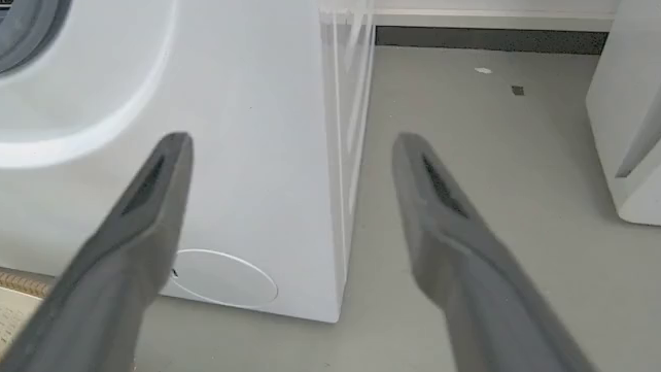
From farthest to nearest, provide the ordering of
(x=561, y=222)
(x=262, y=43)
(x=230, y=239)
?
(x=561, y=222)
(x=230, y=239)
(x=262, y=43)

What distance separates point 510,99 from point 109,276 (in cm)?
78.2

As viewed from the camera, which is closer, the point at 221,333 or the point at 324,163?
the point at 324,163

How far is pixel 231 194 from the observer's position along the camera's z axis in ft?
1.266

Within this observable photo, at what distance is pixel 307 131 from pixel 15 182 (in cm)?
28.2

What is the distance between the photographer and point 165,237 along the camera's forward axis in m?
0.088

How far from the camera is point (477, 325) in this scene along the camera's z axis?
7.7 centimetres

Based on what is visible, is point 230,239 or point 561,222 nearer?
point 230,239

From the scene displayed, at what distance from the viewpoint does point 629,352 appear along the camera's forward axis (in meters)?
0.542

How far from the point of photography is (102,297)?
0.072 meters

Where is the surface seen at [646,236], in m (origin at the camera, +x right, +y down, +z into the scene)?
(0.359, 0.055, 0.619)

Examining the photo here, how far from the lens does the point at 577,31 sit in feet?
2.605

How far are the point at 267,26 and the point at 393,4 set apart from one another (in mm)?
609

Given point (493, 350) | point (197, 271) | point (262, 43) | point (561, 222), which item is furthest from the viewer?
point (561, 222)

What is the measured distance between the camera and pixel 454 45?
33.92 inches

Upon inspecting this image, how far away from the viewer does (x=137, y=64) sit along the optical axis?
0.317 meters

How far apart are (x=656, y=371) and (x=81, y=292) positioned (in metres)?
0.595

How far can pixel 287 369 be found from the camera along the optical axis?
539 mm

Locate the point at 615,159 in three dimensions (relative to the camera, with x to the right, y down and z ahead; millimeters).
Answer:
(327, -33, 613)

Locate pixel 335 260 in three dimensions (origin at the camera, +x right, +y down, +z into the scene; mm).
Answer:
(3, 61, 444)

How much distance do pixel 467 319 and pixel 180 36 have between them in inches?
9.56

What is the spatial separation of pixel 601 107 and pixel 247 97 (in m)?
0.527

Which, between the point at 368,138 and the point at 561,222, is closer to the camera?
the point at 561,222
